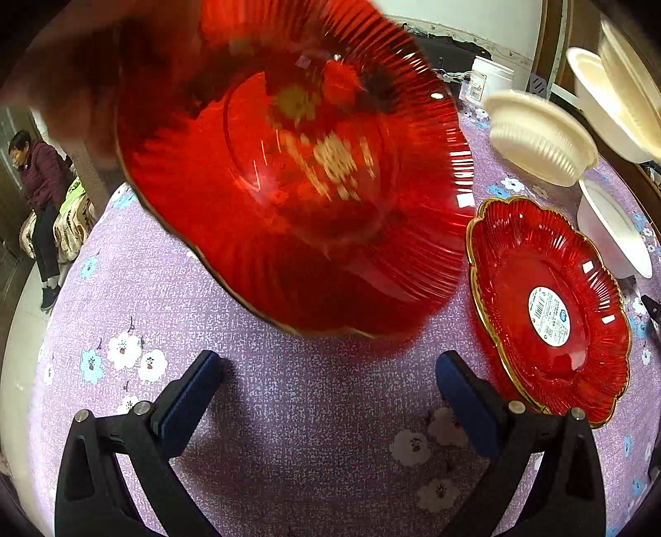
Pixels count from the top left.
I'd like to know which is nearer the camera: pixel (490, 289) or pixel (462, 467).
pixel (462, 467)
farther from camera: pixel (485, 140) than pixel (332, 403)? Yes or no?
yes
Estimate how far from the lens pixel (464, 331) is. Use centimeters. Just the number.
11.9
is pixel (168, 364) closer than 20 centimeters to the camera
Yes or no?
yes
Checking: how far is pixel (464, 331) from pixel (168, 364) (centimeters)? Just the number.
15.6
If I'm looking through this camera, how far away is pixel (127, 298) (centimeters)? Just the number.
12.3
